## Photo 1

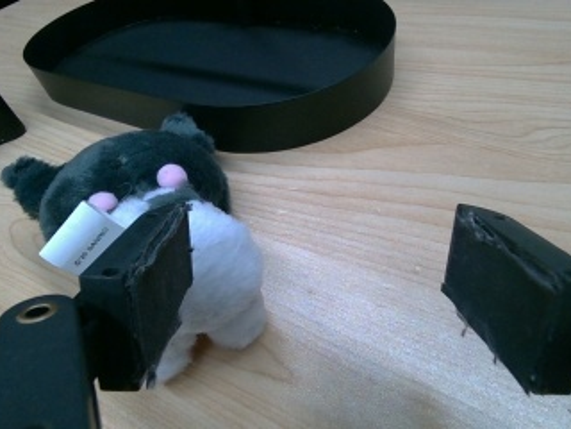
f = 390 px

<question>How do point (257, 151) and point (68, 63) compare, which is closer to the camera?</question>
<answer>Point (257, 151)</answer>
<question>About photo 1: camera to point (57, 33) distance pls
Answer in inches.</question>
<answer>13.1 inches</answer>
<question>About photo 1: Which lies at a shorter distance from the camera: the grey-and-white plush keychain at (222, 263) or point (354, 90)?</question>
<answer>The grey-and-white plush keychain at (222, 263)</answer>
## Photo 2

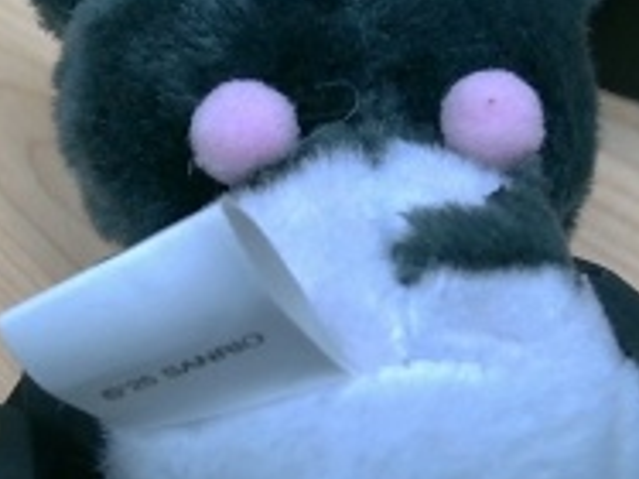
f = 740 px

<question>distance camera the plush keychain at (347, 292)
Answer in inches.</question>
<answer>2.4 inches</answer>
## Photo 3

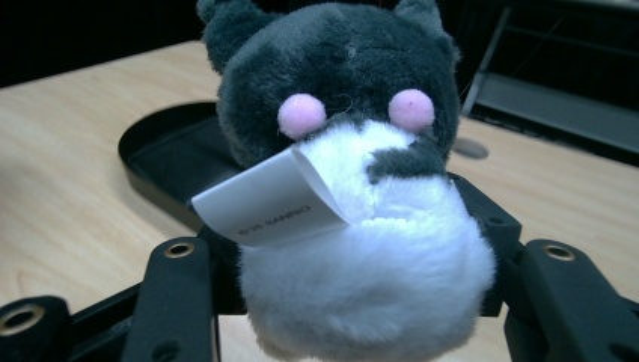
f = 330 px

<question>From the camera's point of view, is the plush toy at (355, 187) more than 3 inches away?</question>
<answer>No</answer>
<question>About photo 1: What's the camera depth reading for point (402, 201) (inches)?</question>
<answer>6.8 inches</answer>
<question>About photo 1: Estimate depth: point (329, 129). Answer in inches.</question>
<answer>8.1 inches</answer>
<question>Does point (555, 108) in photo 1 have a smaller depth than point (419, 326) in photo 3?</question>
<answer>No</answer>
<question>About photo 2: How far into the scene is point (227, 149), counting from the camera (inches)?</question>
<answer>2.6 inches</answer>
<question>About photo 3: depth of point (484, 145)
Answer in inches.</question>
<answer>16.0 inches</answer>
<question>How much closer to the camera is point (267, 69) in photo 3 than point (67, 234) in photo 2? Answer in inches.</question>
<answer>2.4 inches</answer>
